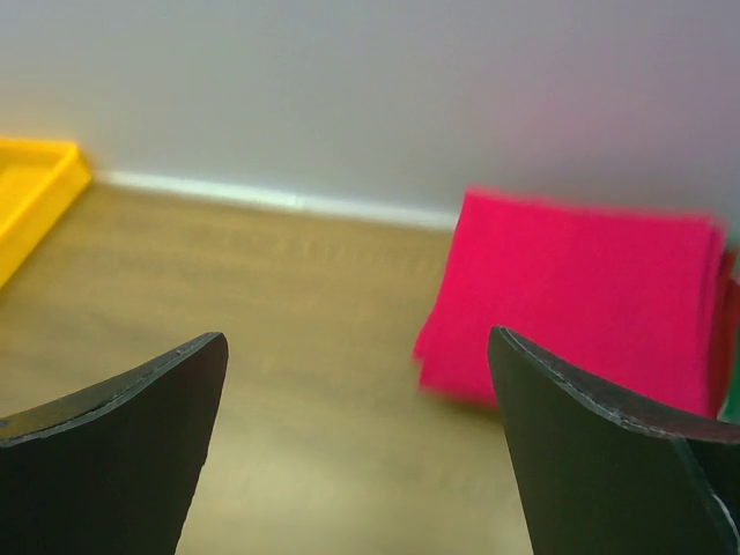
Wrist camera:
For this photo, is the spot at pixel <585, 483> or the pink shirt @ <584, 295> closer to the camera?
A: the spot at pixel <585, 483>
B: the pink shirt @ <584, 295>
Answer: A
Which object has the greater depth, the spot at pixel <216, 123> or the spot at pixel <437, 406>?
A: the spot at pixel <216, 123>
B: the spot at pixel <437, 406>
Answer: A
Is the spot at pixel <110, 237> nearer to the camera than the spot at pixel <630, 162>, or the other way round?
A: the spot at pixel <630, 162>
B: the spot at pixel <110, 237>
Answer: A
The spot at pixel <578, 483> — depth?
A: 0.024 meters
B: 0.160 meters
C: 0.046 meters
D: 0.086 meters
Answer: D
